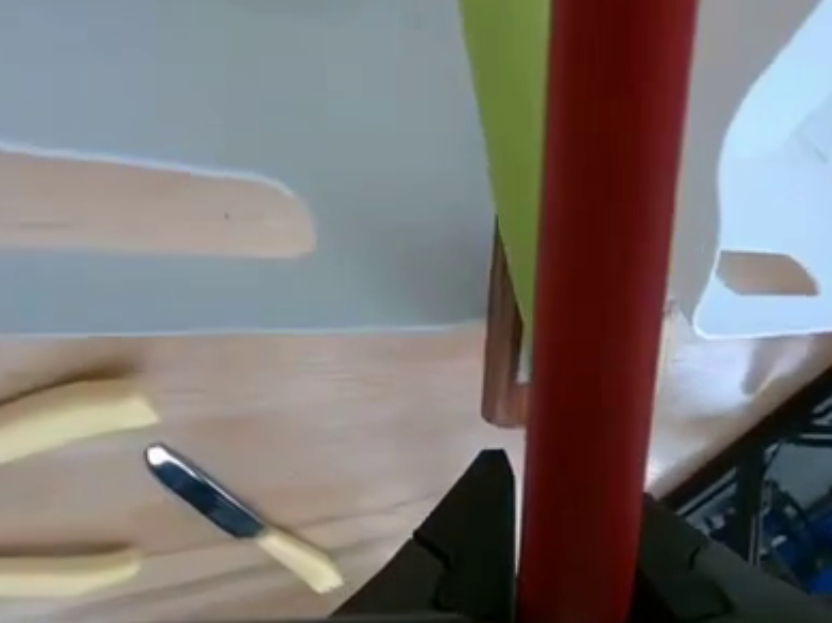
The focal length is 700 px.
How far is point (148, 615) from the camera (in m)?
0.40
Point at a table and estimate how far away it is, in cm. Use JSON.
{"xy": [379, 424], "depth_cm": 32.0}
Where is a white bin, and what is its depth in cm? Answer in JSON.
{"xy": [165, 155], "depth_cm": 15.9}
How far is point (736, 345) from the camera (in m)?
0.43
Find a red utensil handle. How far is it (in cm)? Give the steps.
Position in the image: (604, 283)
Opposite edges: (533, 340), (657, 349)
Size in pixels = sqrt((657 - 533)^2 + (349 - 340)^2) = 124 px
Real size: about 1.0 cm
Distance = focal length * real size / size in pixels = 700 * 1.0 / 124 = 5.6 cm
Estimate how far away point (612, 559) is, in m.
0.06
